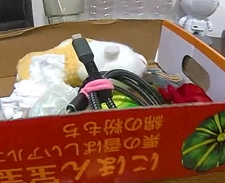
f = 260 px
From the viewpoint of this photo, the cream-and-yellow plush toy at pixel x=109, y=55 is 23.4 centimetres away.
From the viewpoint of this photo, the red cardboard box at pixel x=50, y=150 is 14.7 centimetres away.
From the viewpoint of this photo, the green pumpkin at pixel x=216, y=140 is 17.0 centimetres away.
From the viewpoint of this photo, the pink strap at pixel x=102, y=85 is 18.3 centimetres away.
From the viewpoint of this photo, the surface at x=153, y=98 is 22.8 centimetres away.
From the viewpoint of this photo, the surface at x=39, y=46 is 34.1 centimetres away.
